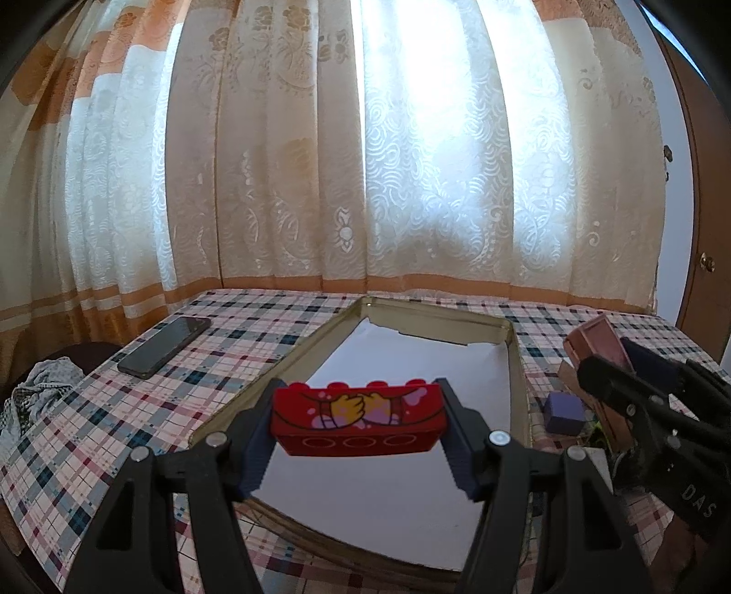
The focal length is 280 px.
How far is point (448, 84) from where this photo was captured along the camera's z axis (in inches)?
13.45

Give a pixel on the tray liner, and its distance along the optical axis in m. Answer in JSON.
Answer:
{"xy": [411, 366], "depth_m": 0.295}

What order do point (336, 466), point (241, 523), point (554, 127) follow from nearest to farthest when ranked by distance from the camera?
point (241, 523) < point (336, 466) < point (554, 127)

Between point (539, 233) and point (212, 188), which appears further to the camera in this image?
point (212, 188)

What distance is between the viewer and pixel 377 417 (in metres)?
0.091

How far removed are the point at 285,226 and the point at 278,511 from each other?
474mm

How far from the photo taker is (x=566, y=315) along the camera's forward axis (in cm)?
42.5

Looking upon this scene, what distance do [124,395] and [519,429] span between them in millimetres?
388

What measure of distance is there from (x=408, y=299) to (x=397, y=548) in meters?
0.415

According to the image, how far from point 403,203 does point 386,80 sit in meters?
0.227

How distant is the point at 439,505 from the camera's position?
0.142 metres

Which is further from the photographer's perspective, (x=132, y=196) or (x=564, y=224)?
(x=132, y=196)

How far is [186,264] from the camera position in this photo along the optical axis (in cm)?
51.7

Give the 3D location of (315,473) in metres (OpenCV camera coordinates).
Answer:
(-0.029, 0.111, 0.169)

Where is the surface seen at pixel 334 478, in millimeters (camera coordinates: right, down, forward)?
(-16, 113, 166)

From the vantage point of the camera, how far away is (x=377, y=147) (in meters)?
0.394

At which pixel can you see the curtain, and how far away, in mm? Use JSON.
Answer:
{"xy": [366, 160], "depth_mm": 409}

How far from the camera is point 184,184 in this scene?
0.440m

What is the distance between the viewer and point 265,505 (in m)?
0.105
